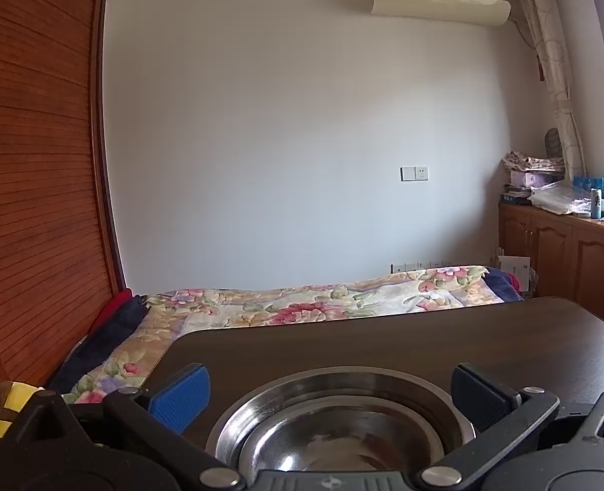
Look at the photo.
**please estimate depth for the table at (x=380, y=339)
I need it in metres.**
Approx. 0.49 m

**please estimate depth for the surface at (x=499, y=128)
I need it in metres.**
Approx. 2.07 m

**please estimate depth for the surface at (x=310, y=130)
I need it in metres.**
Approx. 2.11 m

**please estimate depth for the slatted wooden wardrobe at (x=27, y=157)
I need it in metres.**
Approx. 0.79 m

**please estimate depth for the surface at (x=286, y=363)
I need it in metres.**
Approx. 0.45 m

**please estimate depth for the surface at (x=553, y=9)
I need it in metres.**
Approx. 1.53 m

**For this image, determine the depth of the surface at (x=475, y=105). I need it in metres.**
Approx. 2.05 m

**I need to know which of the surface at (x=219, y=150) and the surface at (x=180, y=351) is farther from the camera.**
The surface at (x=219, y=150)

